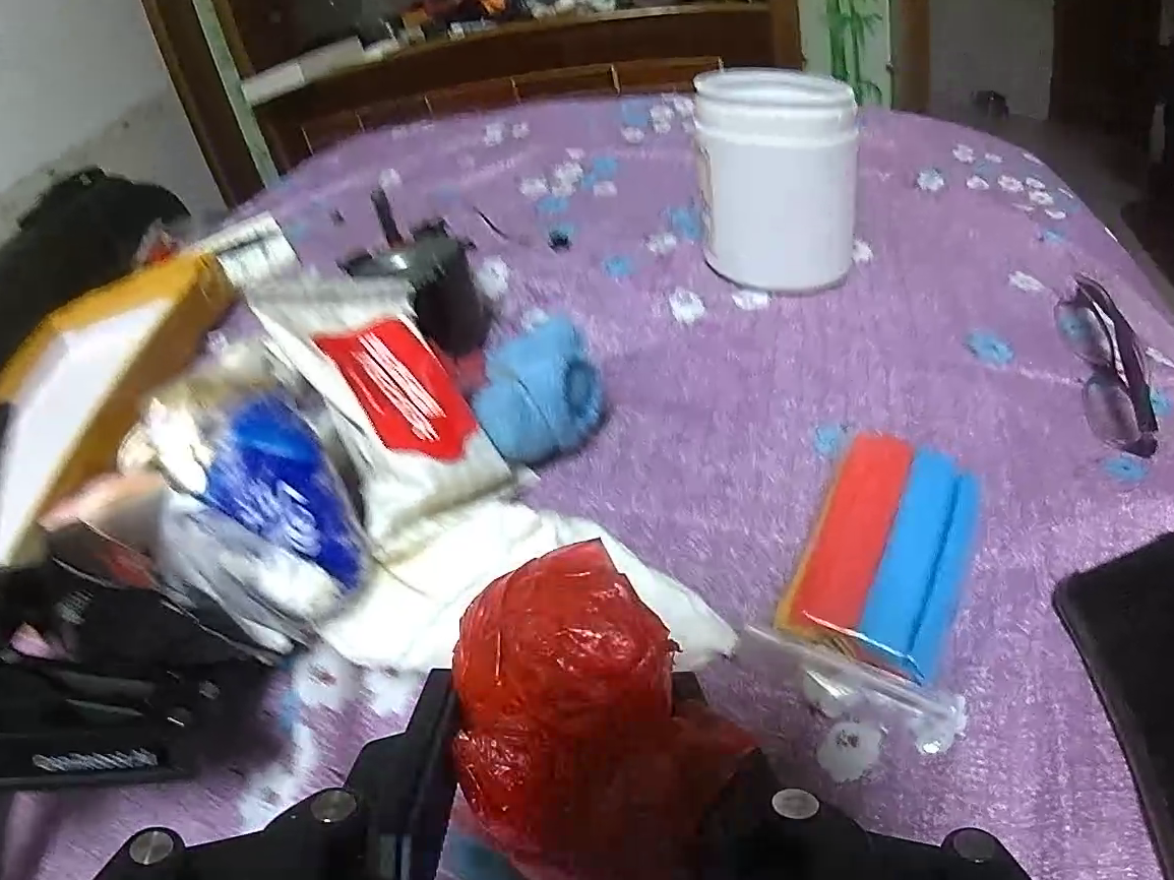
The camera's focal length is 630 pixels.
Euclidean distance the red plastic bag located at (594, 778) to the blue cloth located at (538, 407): 0.152 metres
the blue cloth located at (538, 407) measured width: 0.048 metres
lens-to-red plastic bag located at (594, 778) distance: 0.093 metres
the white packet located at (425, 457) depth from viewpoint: 0.200 metres
